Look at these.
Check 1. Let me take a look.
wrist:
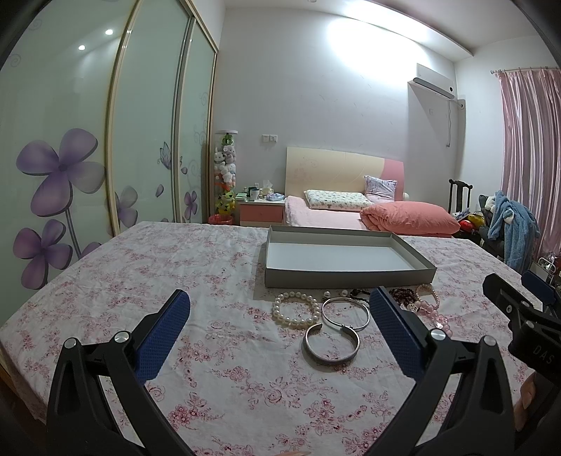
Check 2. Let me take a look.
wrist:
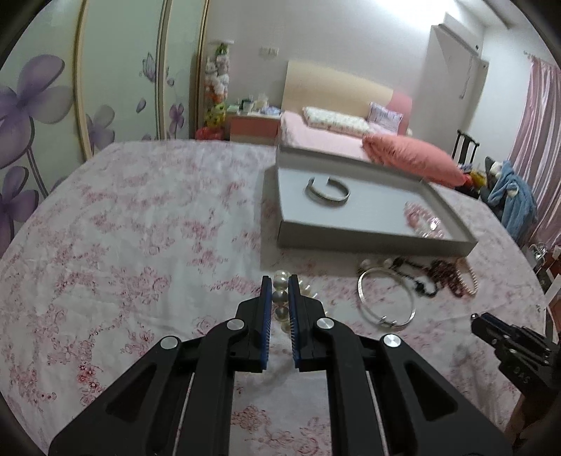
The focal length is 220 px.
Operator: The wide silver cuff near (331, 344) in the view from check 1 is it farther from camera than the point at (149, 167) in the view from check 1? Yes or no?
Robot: No.
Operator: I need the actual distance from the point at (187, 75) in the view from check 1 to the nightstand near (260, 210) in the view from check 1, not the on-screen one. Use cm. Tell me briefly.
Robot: Approximately 147.7 cm.
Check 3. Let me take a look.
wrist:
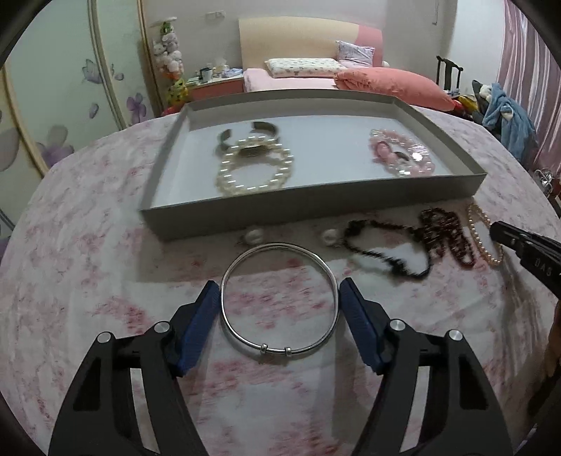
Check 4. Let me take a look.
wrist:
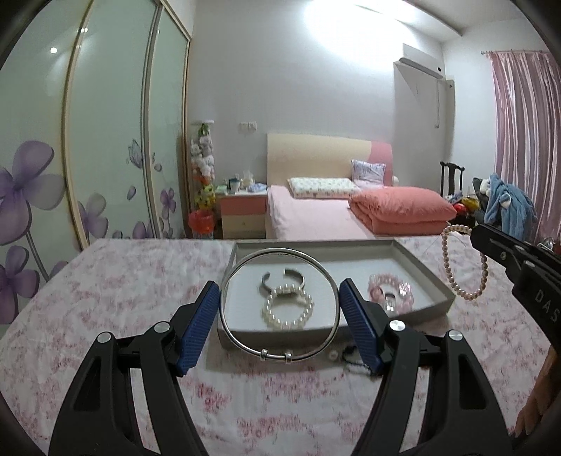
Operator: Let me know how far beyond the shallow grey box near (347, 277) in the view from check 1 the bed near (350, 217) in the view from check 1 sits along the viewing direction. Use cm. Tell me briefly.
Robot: Around 150.7 cm, I think.
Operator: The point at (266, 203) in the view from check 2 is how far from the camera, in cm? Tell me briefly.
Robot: About 27.6 cm.
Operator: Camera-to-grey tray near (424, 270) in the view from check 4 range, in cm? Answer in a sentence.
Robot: It's about 31.1 cm away.
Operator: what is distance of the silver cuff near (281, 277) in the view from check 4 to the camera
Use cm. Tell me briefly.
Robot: 34.5 cm from the camera.
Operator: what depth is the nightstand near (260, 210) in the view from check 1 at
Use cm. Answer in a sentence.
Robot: It's about 215.9 cm away.
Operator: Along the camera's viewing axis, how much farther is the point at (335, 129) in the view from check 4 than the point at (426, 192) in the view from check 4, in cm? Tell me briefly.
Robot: 85.4 cm farther.
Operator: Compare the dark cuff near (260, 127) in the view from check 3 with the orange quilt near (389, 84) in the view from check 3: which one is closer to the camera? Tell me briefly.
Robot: the dark cuff
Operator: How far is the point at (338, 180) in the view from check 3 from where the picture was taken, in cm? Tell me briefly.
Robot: 18.1 cm or so.
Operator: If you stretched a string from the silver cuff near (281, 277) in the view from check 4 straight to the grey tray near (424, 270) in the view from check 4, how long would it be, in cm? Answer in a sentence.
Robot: I'd say 25.0 cm.
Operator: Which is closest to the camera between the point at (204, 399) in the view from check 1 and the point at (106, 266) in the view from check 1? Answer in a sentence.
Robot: The closer one is the point at (204, 399) in the view from check 1.
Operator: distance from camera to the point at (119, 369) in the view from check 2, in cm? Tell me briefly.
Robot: 9.9 cm, roughly.
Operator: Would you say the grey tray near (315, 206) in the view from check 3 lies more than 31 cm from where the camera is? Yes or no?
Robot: No.
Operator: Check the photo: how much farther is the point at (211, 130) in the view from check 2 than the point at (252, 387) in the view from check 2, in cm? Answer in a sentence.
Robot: I'd say 171.2 cm.
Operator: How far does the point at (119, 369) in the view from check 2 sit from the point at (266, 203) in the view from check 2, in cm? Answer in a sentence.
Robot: They're about 24.5 cm apart.
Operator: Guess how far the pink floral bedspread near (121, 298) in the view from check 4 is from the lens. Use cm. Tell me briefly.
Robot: Approximately 26.2 cm.
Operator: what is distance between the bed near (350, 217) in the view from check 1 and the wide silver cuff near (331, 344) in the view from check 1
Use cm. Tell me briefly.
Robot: Best guess: 172.0 cm.
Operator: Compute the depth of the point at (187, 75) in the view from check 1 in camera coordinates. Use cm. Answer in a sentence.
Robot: It's about 133.6 cm away.
